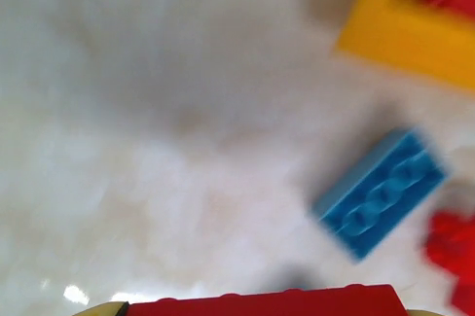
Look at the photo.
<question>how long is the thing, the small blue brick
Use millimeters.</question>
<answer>61 mm</answer>
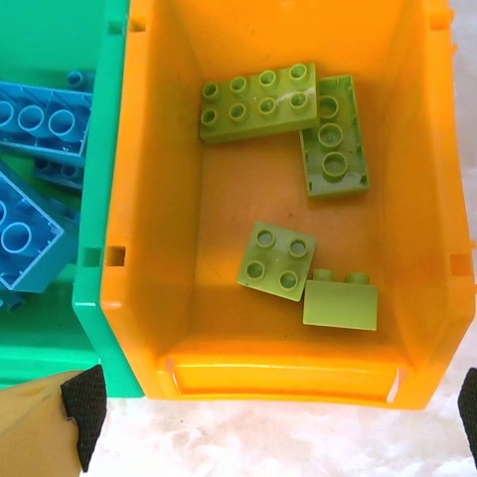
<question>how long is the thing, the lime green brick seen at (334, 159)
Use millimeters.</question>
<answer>63 mm</answer>
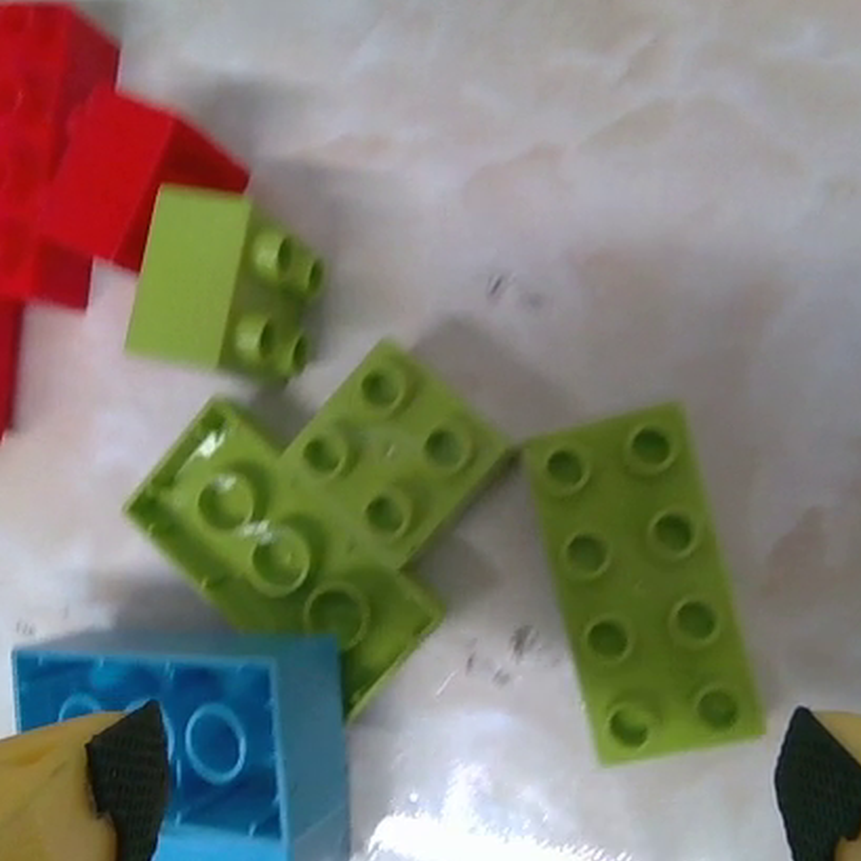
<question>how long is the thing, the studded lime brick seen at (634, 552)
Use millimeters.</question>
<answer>61 mm</answer>
